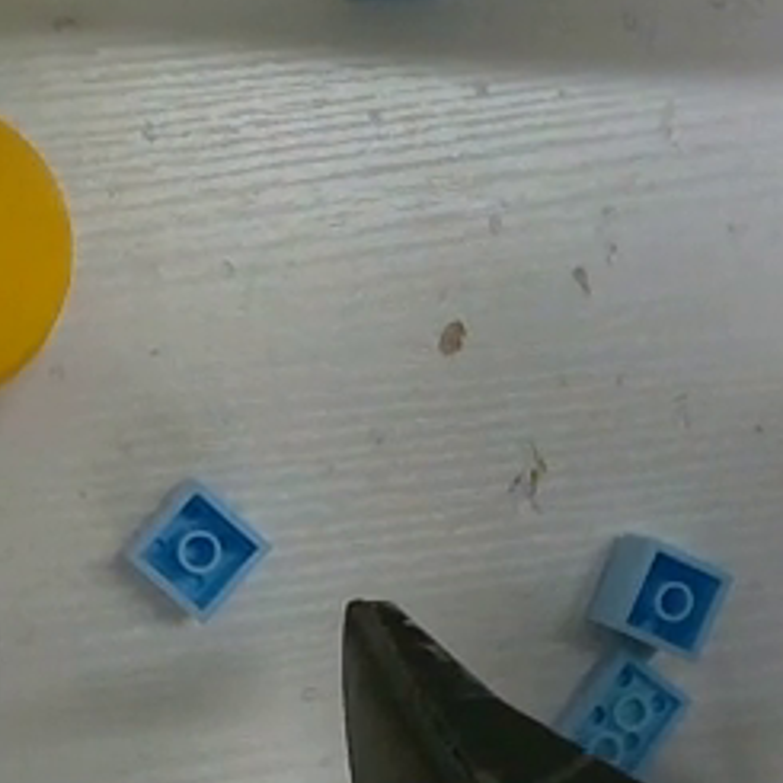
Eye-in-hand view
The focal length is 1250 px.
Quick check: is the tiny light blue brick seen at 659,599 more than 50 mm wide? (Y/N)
N
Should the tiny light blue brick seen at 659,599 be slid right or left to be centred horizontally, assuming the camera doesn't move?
left
